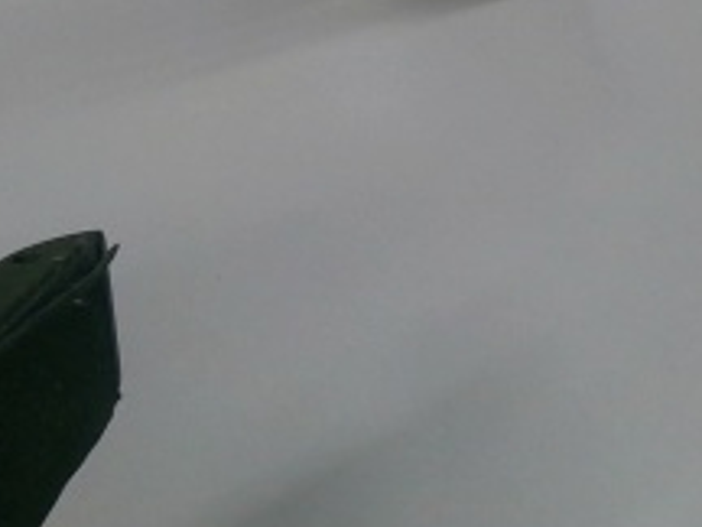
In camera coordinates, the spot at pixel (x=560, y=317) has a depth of 17.7 cm.
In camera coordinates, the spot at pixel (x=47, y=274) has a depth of 7.9 cm.
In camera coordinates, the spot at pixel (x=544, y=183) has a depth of 21.0 cm.
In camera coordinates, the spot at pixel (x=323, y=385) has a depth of 15.8 cm.
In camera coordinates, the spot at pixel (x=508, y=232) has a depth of 19.5 cm.
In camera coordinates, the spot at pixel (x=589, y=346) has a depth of 17.2 cm.
